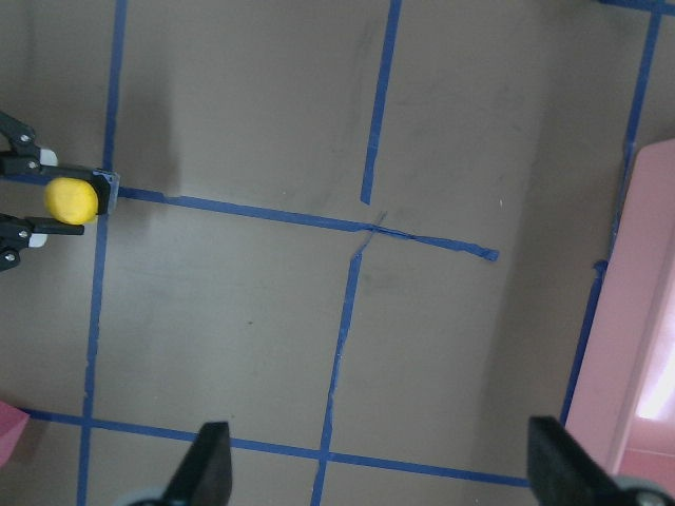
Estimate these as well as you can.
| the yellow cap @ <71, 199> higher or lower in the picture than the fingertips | Higher |
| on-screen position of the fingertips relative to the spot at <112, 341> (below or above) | Below |
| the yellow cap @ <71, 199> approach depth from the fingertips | 223 mm |
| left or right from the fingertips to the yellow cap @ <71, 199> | Left |
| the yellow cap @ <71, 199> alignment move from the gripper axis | Left 221 mm, up 77 mm |
